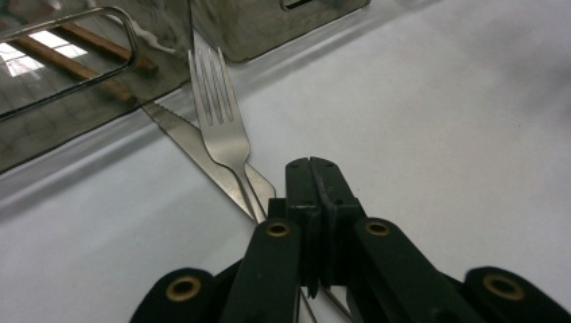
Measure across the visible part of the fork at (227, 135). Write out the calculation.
Physical size ≈ 2.3 cm
Edge pixels: (205, 142), (244, 131)
Size in the image = √((244 − 205)² + (142 − 131)²) = 41 px
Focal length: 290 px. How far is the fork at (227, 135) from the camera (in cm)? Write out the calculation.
Depth = focal length × physical size / size in the image = 290 × 2.3 / 41 = 16.3 cm
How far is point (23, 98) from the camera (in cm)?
15.1
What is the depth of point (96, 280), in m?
0.122
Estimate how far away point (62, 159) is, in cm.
14.3
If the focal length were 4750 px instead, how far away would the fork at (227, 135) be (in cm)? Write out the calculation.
Depth = focal length × physical size / size in the image = 4750 × 2.3 / 41 = 266.5 cm
